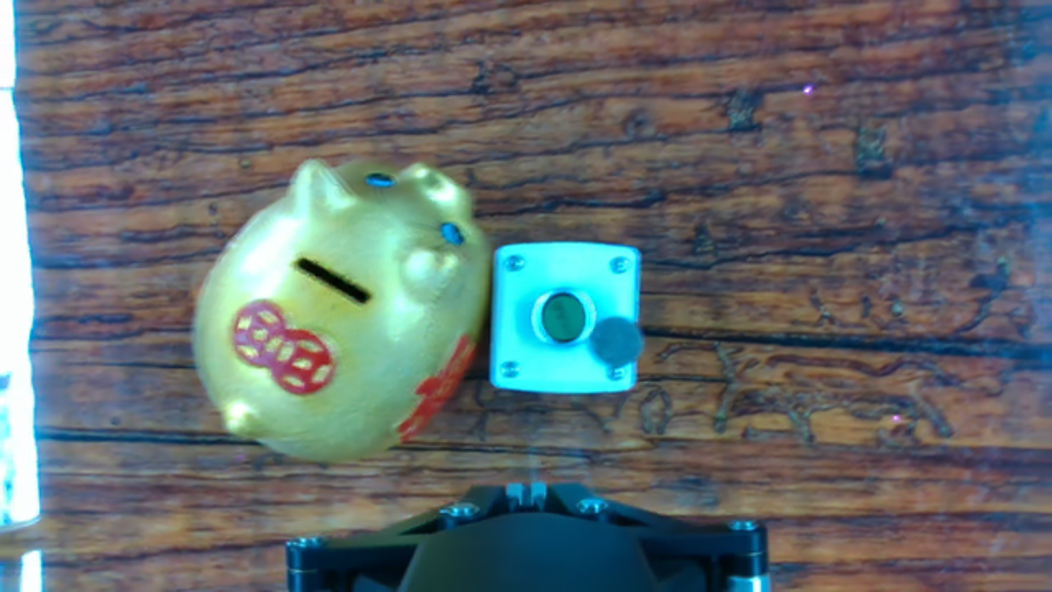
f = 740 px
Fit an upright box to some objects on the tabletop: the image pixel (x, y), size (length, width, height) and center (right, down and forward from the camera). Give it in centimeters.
- gold piggy bank: [350, 308], [14.8, 11.9, 12.5], [-7.9, 0.6, 38.7] cm

